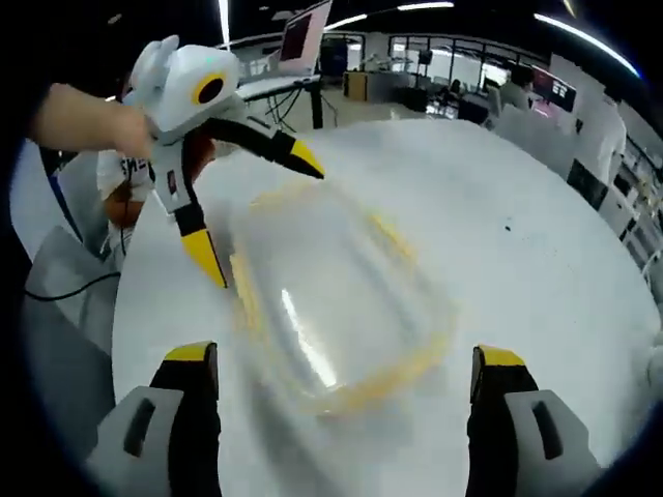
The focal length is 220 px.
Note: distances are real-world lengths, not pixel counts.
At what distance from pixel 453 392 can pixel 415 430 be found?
44 mm

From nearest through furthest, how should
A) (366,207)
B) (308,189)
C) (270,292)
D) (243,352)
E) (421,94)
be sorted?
(243,352), (270,292), (366,207), (308,189), (421,94)

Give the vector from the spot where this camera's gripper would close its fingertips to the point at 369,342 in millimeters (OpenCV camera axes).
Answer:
(14, 22, 47)

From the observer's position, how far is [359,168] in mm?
369

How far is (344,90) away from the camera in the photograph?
392.0cm

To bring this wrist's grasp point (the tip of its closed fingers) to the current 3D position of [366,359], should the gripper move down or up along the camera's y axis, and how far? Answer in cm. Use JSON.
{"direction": "down", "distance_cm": 3.4}

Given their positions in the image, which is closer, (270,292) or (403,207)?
(270,292)

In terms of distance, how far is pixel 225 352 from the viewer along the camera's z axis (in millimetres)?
166

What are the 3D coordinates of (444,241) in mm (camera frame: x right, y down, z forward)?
(129, -12, 247)

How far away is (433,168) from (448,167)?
0.129 feet

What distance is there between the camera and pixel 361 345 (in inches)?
6.80

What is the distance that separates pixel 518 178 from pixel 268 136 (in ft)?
1.787

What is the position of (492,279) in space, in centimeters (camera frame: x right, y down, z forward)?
(17.6, 3.2, 20.7)

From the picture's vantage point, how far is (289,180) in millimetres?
349

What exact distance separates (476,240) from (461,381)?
180 mm

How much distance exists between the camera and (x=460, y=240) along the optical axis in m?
0.247

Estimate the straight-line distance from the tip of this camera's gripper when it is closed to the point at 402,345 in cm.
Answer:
6.5

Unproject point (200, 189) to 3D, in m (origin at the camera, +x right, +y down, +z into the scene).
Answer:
(-0.274, -0.121, 0.358)

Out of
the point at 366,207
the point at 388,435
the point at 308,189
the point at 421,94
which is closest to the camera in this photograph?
the point at 388,435

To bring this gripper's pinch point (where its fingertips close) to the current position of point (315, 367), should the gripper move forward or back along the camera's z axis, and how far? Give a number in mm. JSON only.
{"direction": "forward", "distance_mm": 33}

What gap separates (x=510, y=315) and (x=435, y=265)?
106 mm

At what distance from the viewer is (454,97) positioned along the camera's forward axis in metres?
3.147

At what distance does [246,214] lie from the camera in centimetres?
29.2

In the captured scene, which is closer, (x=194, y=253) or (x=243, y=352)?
(x=194, y=253)

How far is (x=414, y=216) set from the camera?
278 mm

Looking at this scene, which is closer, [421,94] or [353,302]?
[353,302]

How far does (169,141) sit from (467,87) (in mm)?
5044
